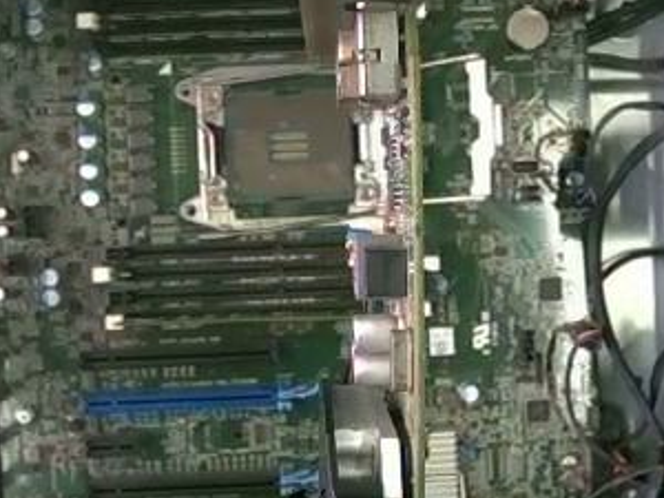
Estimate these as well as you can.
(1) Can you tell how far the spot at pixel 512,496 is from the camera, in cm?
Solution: 41.5cm
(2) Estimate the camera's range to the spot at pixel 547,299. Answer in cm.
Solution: 41.5cm
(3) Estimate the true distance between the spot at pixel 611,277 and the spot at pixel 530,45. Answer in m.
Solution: 0.119m
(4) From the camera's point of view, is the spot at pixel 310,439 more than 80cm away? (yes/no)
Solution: no
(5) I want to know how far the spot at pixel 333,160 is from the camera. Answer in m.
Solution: 0.408m
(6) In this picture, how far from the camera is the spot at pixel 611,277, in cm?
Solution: 42.6cm
